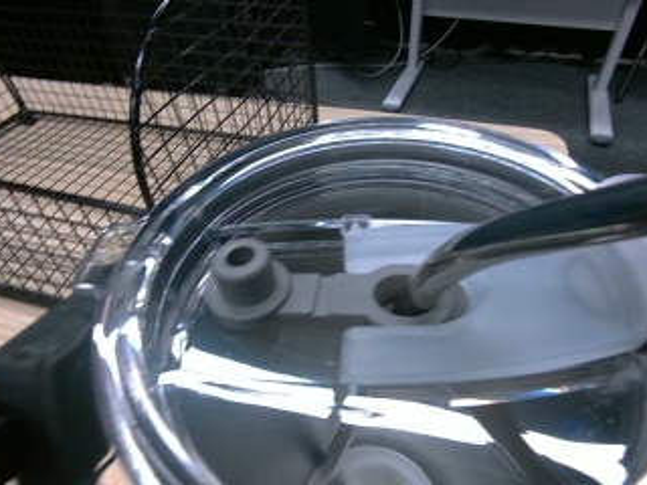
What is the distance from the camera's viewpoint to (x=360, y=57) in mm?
1837

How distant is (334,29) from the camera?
182.8 cm

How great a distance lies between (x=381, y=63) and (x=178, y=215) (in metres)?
2.045

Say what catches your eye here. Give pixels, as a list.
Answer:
- grey stopper [245, 273]
- clear plastic lid [417, 334]
- metal straw [597, 207]

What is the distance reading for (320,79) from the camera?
1.887 metres

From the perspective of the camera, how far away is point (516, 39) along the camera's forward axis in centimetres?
196.3

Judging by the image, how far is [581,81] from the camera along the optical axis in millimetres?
1748

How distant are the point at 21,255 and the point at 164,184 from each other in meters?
0.108

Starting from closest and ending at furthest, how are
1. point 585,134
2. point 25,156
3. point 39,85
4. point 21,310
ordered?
1. point 21,310
2. point 25,156
3. point 39,85
4. point 585,134

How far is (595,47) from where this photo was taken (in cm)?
184.4

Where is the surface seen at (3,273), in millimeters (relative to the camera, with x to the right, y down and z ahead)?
(-211, 21, 295)

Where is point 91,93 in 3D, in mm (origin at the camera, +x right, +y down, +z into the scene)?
(-249, -161, 480)

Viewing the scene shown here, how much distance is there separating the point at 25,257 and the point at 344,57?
180.7 cm

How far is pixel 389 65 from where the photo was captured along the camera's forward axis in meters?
1.908

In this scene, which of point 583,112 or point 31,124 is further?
point 583,112

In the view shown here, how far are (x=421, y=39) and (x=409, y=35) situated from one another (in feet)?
0.177

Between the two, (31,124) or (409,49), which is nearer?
(31,124)

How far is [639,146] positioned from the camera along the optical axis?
56.66 inches
